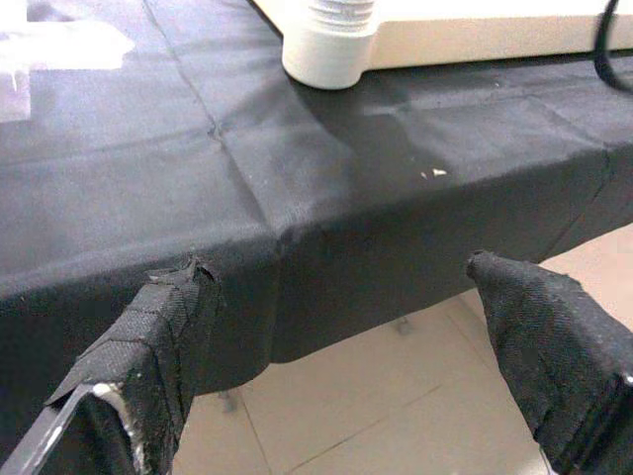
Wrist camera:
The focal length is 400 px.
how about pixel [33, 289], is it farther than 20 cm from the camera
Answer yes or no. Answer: no
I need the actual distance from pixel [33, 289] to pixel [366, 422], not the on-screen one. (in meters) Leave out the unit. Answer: 0.777
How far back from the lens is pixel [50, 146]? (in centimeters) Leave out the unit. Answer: 17.9
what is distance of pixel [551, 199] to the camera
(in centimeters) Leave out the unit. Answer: 26.9
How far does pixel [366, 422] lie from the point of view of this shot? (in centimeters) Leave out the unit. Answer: 80.3
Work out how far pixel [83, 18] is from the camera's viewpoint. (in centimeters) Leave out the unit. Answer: 24.8
